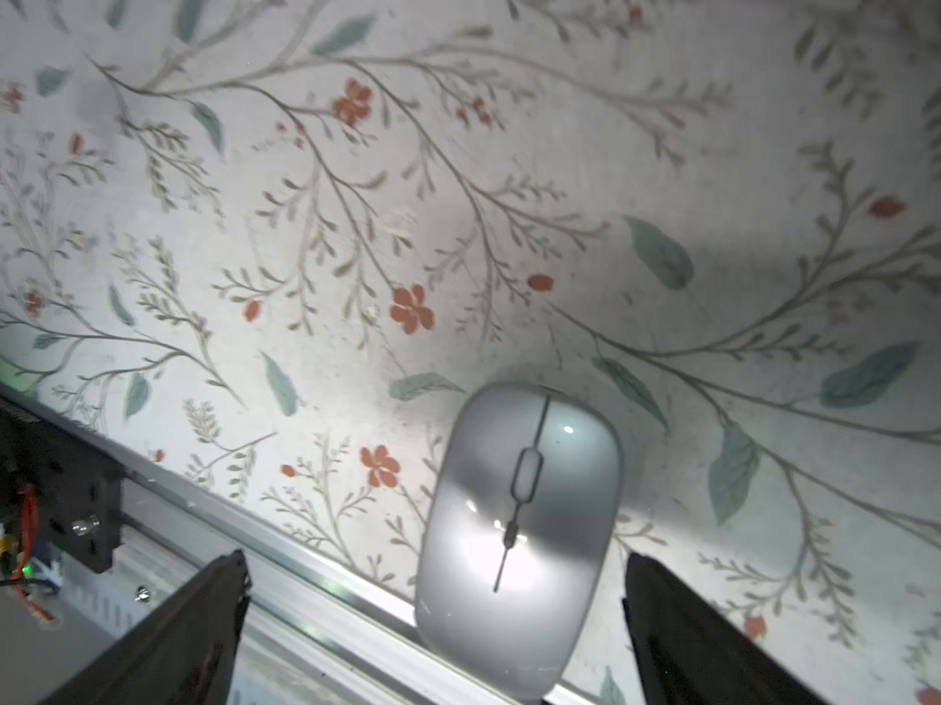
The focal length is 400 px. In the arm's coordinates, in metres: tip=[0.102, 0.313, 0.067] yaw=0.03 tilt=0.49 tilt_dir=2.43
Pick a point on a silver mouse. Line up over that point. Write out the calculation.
Silver mouse: at (525, 505)
Going straight down, the gripper lands at: (482, 506)
Error right in the picture ≈ 0.013 m
Error up in the picture ≈ 0.003 m
Picture right, in the arm's axes = (cos(yaw), sin(yaw)) = (cos(0.03), sin(0.03)) = (1.000, 0.030)
Picture up, in the arm's axes = (-sin(yaw), cos(yaw)) = (-0.030, 1.000)
Move = error right · picture right + error up · picture up = 0.013 · (1.000, 0.030) + 0.003 · (-0.030, 1.000) = (0.013, 0.003) m
Goal = tip + move = (0.102, 0.313) + (0.013, 0.003) = (0.115, 0.316) m
Length of the move = √(0.013² + 0.003²) = 0.013 m
Lined up before moving (within 0.02 m)? 0.013 < 0.02, so yes
